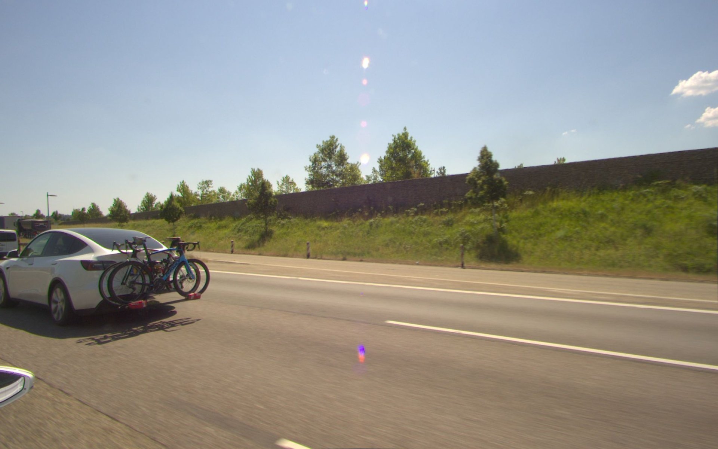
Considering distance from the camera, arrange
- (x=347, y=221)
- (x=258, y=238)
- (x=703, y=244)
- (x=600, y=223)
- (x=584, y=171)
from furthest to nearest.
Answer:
(x=258, y=238) → (x=347, y=221) → (x=584, y=171) → (x=600, y=223) → (x=703, y=244)

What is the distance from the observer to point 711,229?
53.4 feet

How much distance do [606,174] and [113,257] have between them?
24.6 meters

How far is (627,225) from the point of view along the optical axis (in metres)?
18.4

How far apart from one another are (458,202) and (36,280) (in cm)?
2369

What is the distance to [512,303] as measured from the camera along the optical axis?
26.3 feet

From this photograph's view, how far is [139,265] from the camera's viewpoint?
5.74 m

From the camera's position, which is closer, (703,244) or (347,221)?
(703,244)

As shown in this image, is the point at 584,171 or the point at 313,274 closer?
the point at 313,274

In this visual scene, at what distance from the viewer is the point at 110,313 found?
5.50m

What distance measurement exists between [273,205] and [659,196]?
29.6 meters

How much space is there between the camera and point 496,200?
69.9ft

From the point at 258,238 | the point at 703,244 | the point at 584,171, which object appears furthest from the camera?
the point at 258,238

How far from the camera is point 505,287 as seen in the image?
34.5 feet

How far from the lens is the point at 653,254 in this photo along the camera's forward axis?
636 inches

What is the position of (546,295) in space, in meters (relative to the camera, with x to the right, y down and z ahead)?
(4.61, 1.53, 9.07)

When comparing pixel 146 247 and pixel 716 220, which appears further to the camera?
pixel 716 220

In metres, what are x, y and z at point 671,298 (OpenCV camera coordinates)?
(7.46, 1.54, 8.78)

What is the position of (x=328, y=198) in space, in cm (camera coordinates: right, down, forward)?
(-291, -303, 3482)

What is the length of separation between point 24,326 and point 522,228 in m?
21.6

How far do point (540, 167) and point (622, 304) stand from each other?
17749 millimetres

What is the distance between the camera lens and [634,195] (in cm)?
1990

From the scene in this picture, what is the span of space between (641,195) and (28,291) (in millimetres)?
25142
